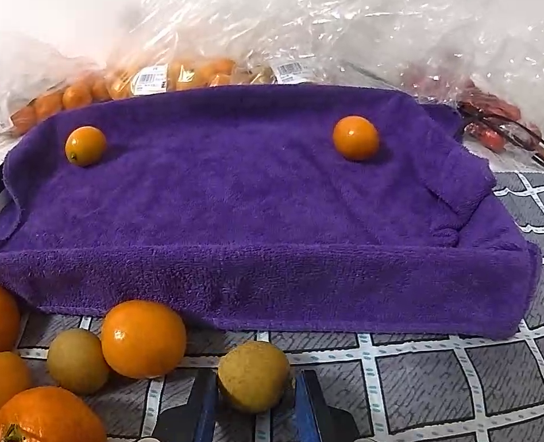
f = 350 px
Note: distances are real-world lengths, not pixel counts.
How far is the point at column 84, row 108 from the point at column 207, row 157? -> about 14.8 cm
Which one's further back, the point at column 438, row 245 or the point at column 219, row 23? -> the point at column 219, row 23
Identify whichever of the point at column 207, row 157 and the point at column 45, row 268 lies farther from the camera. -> the point at column 207, row 157
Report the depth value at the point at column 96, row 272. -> about 13.1 cm
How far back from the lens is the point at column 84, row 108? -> about 29.1 cm
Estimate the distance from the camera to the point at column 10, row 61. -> about 30.0 cm
